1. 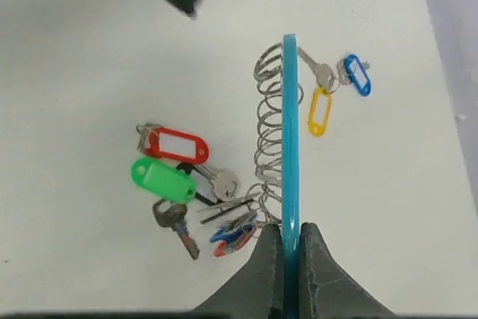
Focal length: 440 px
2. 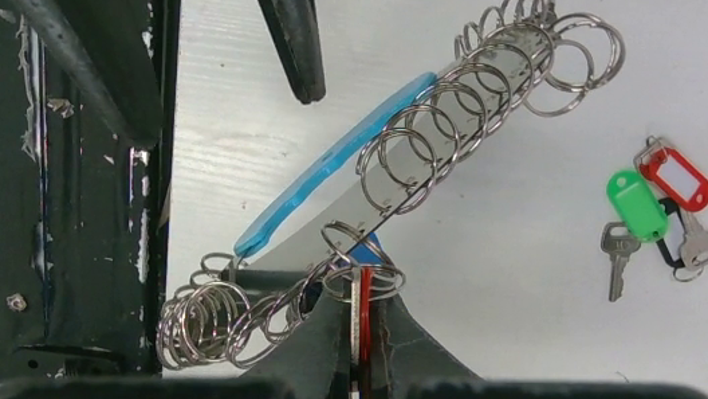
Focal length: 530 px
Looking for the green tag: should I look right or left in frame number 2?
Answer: right
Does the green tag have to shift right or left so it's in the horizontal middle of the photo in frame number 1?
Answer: right
